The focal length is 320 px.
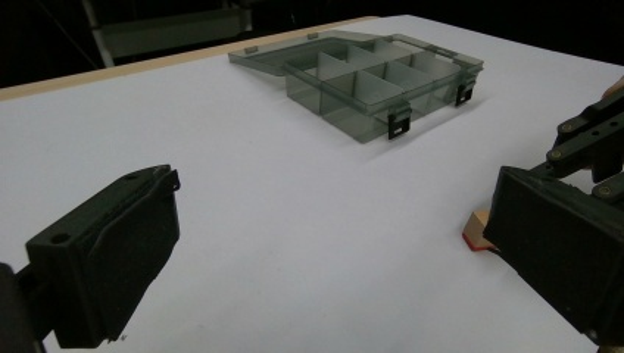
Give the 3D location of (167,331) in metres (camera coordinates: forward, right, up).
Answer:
(0.162, -0.074, -0.079)

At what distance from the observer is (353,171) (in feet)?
0.887

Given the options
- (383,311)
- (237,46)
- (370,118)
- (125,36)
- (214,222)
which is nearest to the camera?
(383,311)

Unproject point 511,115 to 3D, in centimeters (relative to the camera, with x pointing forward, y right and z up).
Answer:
(35.9, 22.5, 6.9)

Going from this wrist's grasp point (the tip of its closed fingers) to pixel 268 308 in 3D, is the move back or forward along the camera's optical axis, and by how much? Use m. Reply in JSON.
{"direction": "forward", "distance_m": 0.063}

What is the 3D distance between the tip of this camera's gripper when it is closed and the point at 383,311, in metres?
0.101

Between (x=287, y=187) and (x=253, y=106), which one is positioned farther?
(x=253, y=106)

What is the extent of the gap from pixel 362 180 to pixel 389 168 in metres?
0.030

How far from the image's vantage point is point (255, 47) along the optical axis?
1.543 feet

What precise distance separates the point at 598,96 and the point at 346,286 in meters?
0.448

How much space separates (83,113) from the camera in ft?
1.073

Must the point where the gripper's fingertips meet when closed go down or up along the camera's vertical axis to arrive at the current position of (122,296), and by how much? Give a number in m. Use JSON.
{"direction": "down", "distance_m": 0.024}

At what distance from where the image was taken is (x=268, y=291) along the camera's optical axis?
18.2 cm

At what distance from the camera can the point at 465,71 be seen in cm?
34.3

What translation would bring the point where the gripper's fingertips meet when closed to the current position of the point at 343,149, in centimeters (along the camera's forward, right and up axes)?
(18.4, 1.9, 2.7)

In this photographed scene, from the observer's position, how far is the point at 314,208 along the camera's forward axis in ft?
0.774

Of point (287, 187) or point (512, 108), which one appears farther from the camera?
point (512, 108)

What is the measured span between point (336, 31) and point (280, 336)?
1.664 feet

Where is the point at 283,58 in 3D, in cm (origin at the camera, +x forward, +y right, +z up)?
(45.1, -4.1, 16.8)

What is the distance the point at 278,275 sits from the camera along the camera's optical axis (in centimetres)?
19.1

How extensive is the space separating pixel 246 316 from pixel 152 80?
0.340 meters

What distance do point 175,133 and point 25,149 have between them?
12.4 centimetres

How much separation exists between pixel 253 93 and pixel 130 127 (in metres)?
0.138

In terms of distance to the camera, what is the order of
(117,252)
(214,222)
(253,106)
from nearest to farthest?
(117,252) → (214,222) → (253,106)

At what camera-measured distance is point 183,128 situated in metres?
0.314

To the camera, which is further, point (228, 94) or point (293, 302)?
point (228, 94)

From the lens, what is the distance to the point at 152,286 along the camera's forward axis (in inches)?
7.15
